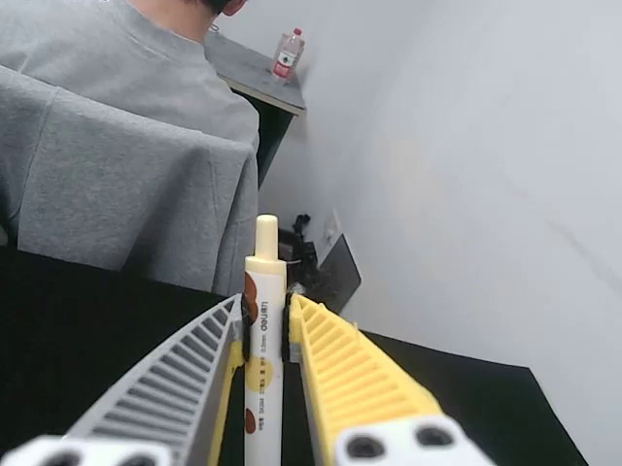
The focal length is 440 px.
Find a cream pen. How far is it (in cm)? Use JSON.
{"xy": [265, 329], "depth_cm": 13.6}
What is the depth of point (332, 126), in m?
2.016
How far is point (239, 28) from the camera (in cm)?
189.4
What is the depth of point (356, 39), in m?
1.872
